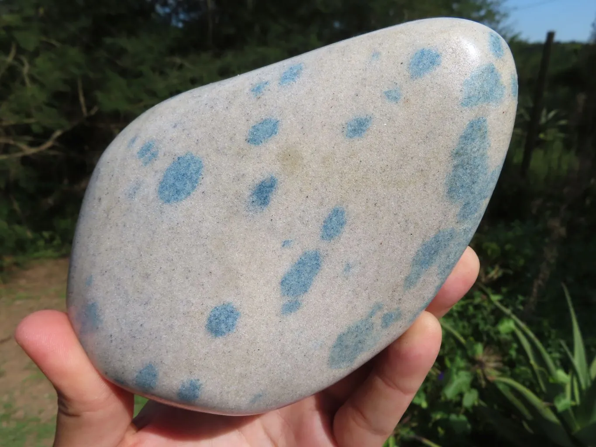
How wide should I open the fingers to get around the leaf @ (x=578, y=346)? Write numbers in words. three centimetres
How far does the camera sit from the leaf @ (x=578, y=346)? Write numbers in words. two hundred twenty-four centimetres
